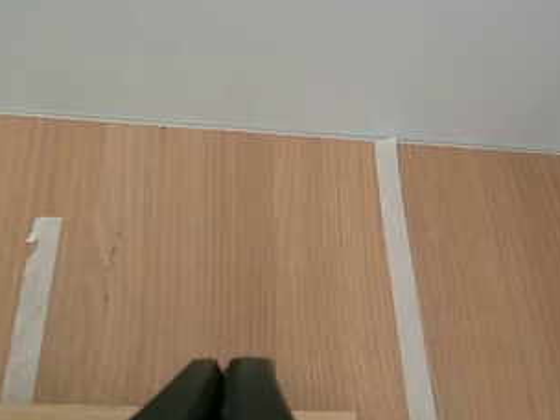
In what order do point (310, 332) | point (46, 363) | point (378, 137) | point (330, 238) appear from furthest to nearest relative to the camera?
point (378, 137) > point (330, 238) > point (310, 332) > point (46, 363)

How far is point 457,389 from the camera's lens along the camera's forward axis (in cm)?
31.0

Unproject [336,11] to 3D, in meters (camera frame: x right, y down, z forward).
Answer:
(0.024, -0.086, 0.306)

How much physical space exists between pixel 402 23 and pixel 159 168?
135 mm

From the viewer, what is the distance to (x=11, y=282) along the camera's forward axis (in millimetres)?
310

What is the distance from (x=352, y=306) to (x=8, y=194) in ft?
0.546

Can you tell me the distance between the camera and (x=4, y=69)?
0.332 meters

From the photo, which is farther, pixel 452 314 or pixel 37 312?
pixel 452 314

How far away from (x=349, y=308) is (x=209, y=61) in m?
0.130

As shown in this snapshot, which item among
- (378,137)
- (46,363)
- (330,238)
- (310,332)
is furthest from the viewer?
(378,137)

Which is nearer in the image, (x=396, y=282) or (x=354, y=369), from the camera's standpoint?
(x=354, y=369)

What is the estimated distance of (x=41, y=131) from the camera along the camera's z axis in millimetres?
354

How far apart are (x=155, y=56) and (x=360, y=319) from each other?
15.1 cm

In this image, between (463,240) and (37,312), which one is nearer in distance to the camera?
(37,312)

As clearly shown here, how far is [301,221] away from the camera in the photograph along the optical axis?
34.6 cm

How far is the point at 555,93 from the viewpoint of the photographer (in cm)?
35.3

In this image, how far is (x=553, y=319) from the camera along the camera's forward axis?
0.334m

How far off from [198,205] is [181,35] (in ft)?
0.262

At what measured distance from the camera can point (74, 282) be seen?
0.314 m

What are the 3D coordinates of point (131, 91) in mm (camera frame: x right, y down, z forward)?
(-71, -57, 346)

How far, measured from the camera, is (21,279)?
31.1cm

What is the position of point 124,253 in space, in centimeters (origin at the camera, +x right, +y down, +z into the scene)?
(-7.0, 1.9, 32.5)

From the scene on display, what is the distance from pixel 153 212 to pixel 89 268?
0.040 meters
